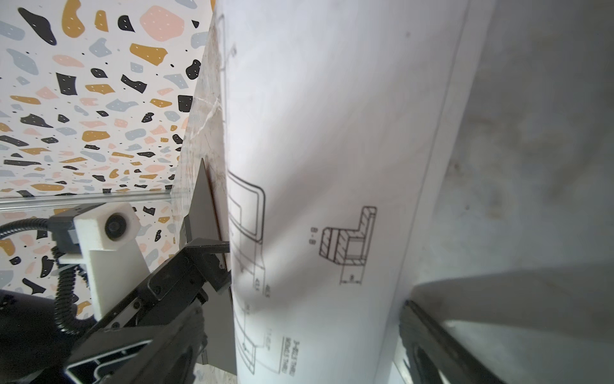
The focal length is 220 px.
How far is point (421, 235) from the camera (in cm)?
8.6
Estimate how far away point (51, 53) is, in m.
0.34
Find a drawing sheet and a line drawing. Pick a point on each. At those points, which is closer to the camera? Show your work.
Drawing sheet: at (342, 76), depth ≈ 6.3 cm
Line drawing: at (344, 244), depth ≈ 8.5 cm
Comparison: 6.3 < 8.5
Answer: drawing sheet
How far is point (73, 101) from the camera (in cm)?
42.6
